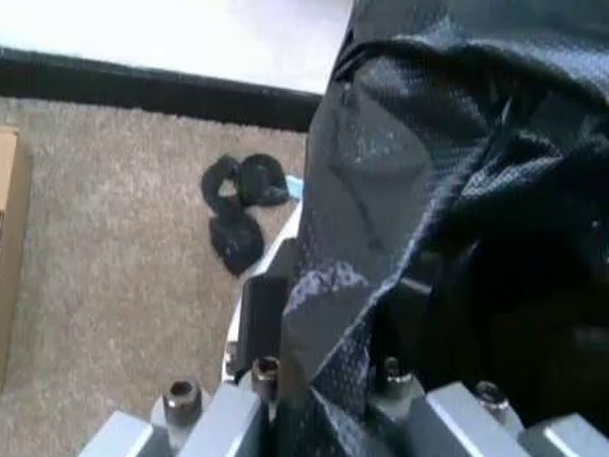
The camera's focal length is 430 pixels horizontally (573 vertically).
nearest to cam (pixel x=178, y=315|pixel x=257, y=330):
pixel x=257, y=330
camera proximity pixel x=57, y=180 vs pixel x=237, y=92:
pixel x=57, y=180
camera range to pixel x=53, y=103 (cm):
49.1
